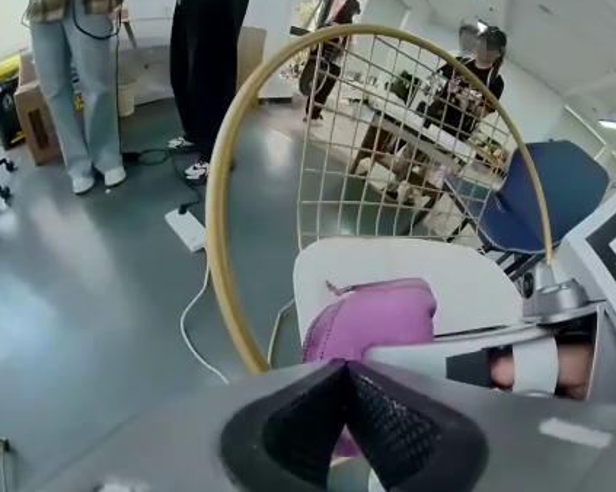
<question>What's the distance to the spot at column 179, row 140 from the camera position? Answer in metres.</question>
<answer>1.173</answer>
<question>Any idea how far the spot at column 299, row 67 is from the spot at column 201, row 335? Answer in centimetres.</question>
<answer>369.8</answer>
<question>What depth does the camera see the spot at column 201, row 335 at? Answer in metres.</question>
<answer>0.610</answer>
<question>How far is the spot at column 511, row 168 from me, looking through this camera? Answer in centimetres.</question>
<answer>68.4</answer>
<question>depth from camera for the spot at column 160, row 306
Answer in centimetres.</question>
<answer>63.7</answer>
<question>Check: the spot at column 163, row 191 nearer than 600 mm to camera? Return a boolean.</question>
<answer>False</answer>
